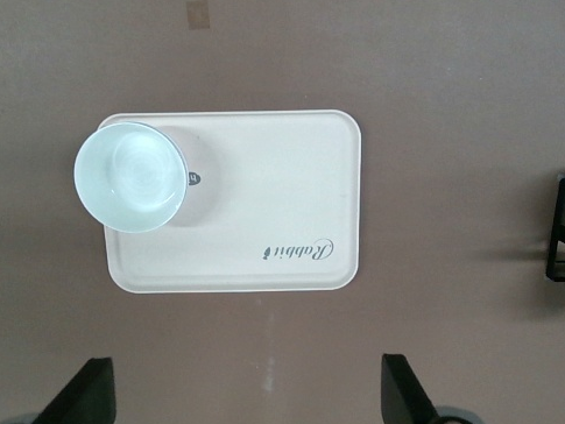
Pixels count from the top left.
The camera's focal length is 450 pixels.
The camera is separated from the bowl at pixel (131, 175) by 51.7 centimetres.
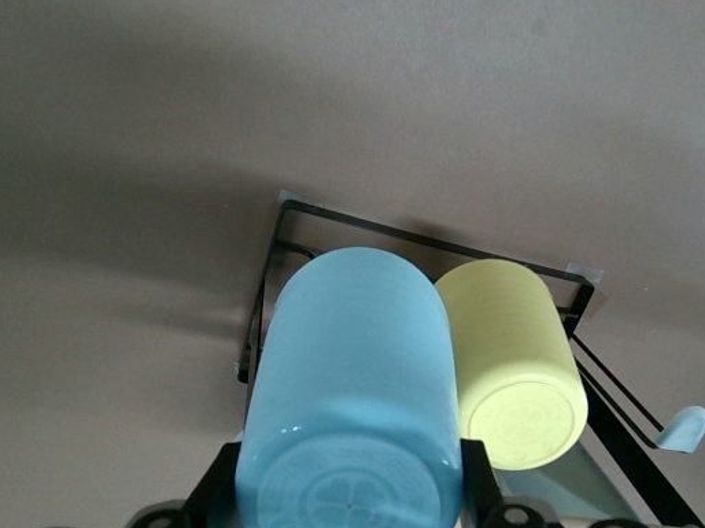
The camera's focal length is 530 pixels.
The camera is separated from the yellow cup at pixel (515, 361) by 21.2 centimetres.
